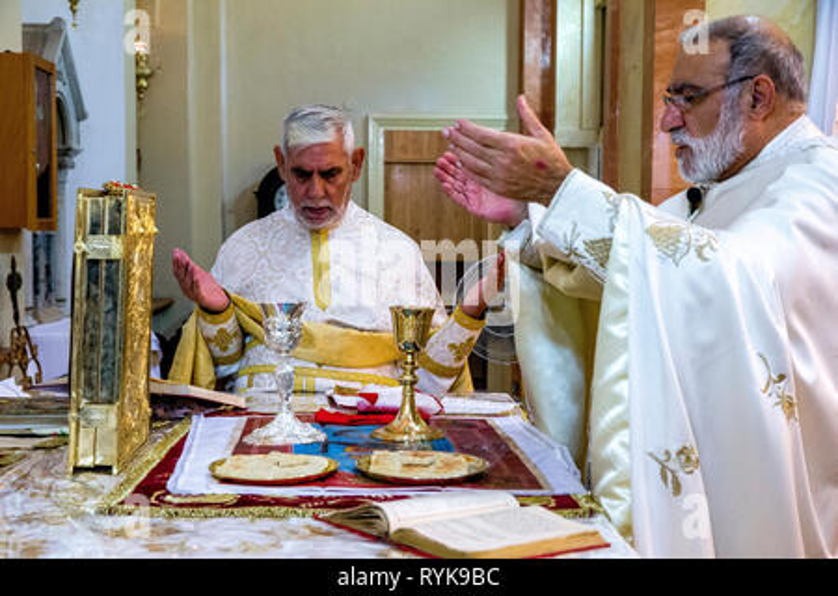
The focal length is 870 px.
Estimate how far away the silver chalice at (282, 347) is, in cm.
178.7
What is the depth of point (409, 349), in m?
1.73
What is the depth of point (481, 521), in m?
1.10
